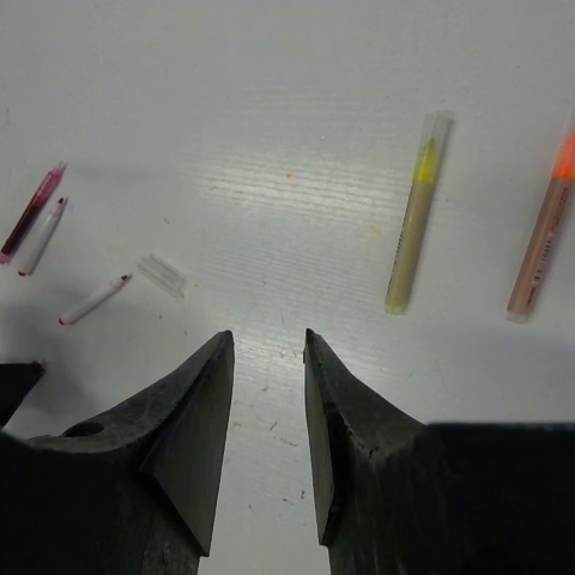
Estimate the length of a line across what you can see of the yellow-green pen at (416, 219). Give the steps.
Actual span ≈ 12.2 cm
Edge pixels: (396, 314), (439, 113)
Span in pixels = √((439 − 396)² + (314 − 113)²) = 206 px
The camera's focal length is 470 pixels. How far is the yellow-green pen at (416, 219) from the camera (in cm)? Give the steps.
Depth = focal length × actual span / span in pixels = 470 × 12.2 / 206 = 27.8 cm
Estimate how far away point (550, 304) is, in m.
0.259
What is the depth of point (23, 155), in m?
0.427
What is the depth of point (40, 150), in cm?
41.7
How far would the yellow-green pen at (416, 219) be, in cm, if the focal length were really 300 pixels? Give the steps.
Depth = focal length × actual span / span in pixels = 300 × 12.2 / 206 = 17.8 cm
